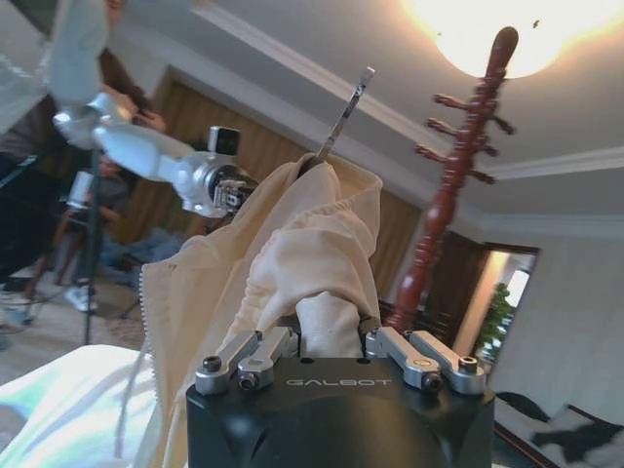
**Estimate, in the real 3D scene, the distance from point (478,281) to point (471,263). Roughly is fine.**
0.3m

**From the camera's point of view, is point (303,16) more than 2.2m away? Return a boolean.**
true

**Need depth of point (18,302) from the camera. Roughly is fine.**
2.2m

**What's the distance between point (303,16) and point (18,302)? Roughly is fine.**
2.8m

